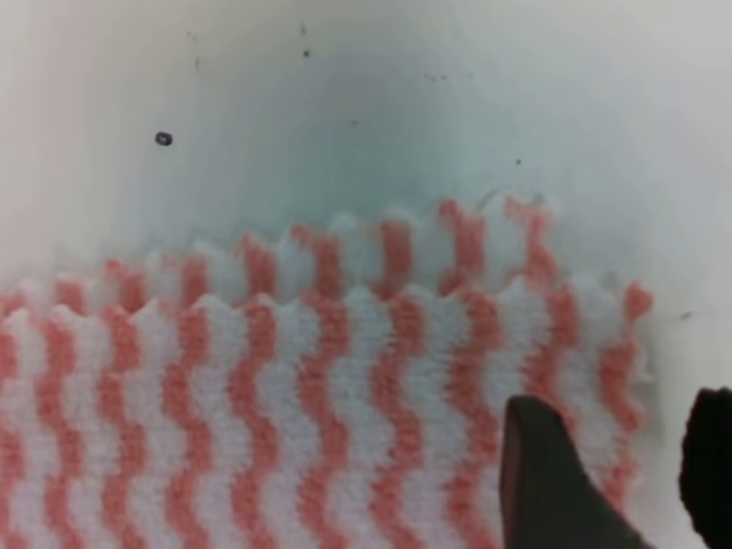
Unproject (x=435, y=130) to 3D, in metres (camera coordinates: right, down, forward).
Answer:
(0.017, -0.034, 0.145)

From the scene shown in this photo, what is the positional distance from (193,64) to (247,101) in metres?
0.01

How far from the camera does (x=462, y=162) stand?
0.14 m

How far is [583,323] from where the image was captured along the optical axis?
0.14m

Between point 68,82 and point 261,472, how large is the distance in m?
0.10

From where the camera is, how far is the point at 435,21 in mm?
146

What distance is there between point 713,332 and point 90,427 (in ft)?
0.42

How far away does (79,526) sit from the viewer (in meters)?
0.15

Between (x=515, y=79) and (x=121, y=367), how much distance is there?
10.3 cm

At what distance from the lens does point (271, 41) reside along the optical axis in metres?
0.15

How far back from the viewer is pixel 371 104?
0.15m

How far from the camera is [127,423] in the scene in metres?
0.15

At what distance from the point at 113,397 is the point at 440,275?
76 millimetres

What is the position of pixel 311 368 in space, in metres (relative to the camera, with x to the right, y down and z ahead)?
(-0.009, 0.015, 0.145)

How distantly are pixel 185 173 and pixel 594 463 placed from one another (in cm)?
10.4

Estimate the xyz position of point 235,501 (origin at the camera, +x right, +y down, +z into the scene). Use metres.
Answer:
(-0.025, 0.043, 0.146)

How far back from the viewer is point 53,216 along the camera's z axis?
159 millimetres

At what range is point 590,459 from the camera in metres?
0.13
